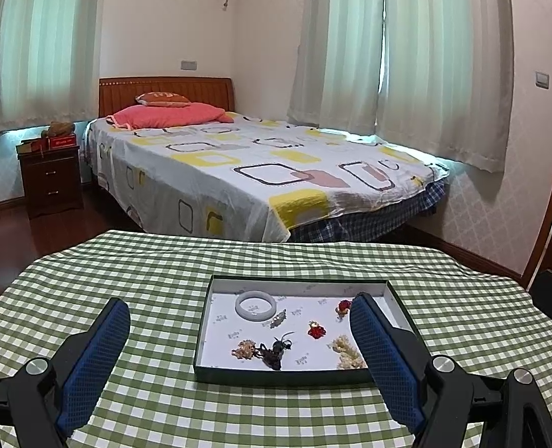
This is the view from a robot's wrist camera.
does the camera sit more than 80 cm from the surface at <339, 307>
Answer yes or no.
No.
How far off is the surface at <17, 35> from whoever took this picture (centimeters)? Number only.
137
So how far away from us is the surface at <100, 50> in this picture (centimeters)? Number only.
189
